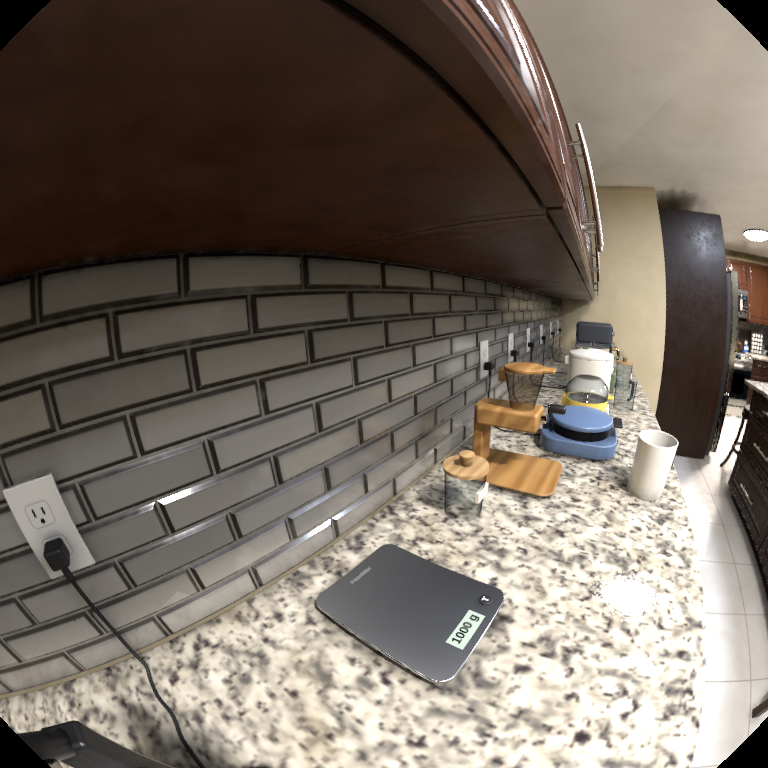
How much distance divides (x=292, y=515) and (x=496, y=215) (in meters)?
0.47

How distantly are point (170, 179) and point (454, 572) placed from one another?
52.6 cm

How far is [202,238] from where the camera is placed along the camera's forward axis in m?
0.23

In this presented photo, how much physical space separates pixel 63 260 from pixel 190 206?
6.13 inches

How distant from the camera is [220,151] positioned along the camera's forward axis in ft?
0.34

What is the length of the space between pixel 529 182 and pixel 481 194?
40 millimetres

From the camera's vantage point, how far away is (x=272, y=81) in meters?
0.06

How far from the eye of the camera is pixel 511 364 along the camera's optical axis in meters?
0.63

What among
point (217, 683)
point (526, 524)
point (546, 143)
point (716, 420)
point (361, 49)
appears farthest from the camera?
point (716, 420)

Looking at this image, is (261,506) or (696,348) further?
(696,348)

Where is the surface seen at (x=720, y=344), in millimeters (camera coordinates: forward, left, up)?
(1506, -2989, 351)

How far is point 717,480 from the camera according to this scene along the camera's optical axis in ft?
4.58

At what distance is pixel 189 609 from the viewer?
277 millimetres

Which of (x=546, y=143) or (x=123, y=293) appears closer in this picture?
(x=546, y=143)

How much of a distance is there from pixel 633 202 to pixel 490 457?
2.86 meters

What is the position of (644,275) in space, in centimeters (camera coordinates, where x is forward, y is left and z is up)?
(188.9, -229.9, 95.8)

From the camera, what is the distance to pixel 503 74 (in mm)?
72

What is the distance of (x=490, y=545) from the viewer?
453mm

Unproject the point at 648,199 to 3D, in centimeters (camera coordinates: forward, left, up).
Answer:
(163.6, -235.7, 164.4)

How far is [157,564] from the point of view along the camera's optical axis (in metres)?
0.25

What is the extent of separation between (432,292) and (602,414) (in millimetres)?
592

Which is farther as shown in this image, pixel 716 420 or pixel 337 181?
pixel 716 420

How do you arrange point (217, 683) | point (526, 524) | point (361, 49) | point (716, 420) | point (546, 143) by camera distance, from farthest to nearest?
point (716, 420), point (526, 524), point (217, 683), point (546, 143), point (361, 49)
